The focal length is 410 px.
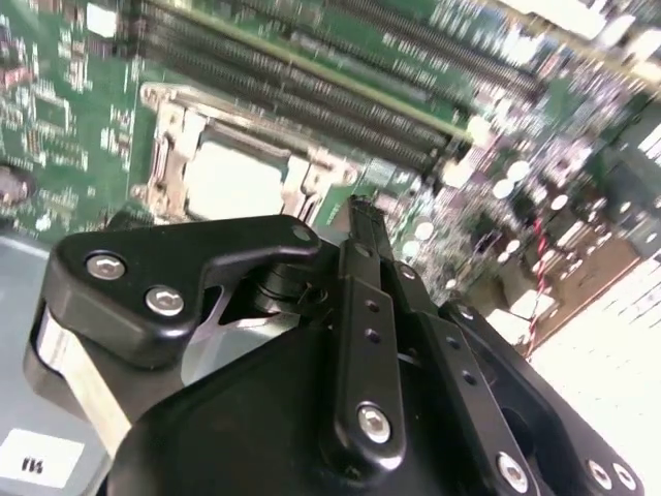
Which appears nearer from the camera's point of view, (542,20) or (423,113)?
(542,20)

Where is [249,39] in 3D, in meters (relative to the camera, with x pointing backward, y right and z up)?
(-0.131, -0.026, 0.066)

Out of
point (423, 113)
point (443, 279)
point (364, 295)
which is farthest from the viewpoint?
point (443, 279)

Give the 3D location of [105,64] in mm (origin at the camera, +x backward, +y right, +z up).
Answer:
(-173, -96, 77)

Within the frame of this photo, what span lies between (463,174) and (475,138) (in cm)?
1.5

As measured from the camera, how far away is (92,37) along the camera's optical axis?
0.487 ft

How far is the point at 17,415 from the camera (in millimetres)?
179

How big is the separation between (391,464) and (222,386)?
0.029 m

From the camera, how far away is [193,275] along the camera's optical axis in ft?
0.270

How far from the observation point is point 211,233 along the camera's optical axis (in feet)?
0.317

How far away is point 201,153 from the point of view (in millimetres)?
186

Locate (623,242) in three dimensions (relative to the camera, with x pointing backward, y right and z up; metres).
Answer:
(-0.171, 0.124, 0.001)

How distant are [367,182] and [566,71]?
0.091 metres

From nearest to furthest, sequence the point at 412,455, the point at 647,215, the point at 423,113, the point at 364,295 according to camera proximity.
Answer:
the point at 412,455 < the point at 364,295 < the point at 423,113 < the point at 647,215

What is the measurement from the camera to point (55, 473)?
0.169 meters

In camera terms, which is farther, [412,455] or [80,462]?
[80,462]

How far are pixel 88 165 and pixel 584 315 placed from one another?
24.8 cm

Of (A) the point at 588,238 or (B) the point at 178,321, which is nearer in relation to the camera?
(B) the point at 178,321

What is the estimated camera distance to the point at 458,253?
21.5 cm

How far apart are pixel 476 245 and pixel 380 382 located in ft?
0.451

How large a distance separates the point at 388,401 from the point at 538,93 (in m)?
0.140

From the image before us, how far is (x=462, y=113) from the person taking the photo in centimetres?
16.0

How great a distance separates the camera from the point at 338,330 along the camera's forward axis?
0.276ft
